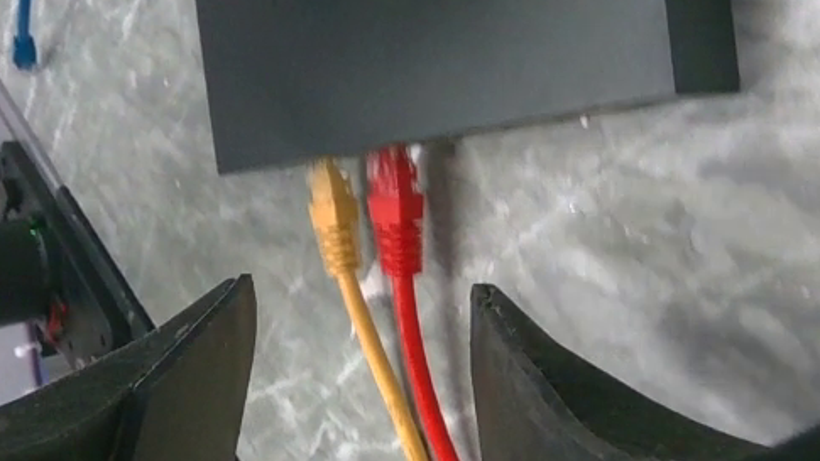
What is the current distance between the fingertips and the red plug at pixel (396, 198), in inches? ~1.8in.
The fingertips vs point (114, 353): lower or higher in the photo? Higher.
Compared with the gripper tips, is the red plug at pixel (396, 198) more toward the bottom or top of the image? Top.
